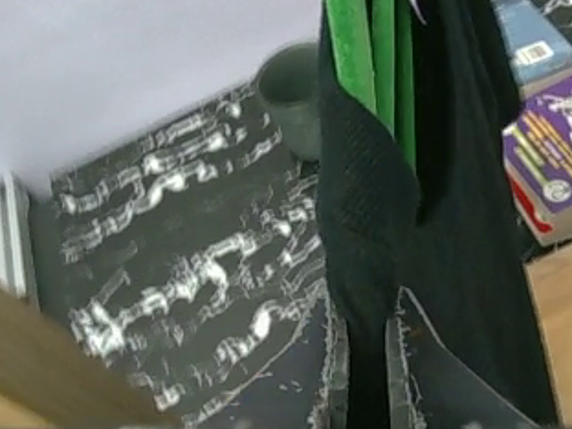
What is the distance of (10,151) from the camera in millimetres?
872

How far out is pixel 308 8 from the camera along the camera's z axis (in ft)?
2.766

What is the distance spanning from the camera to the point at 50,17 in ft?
2.520

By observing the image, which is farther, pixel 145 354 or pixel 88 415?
pixel 145 354

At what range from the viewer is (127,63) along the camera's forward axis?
32.67 inches

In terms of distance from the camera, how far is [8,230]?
849 mm

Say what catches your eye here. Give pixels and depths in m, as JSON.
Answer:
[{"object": "t-shirt", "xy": [400, 198], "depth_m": 0.136}]

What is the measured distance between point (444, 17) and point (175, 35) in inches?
27.11

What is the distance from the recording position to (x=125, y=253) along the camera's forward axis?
0.767m

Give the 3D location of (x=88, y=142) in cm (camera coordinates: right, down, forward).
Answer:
(-23.1, -8.6, 88.8)

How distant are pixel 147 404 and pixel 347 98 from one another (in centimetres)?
24.6

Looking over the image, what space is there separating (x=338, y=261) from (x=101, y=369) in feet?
0.667

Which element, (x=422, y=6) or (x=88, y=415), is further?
(x=88, y=415)

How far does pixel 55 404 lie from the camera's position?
260 millimetres

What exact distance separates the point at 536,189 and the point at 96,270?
1.476 feet

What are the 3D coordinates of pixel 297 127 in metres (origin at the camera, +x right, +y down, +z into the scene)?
(0.013, -0.085, 0.705)

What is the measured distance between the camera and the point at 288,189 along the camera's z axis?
0.741m

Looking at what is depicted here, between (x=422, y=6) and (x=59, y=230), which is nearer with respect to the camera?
(x=422, y=6)
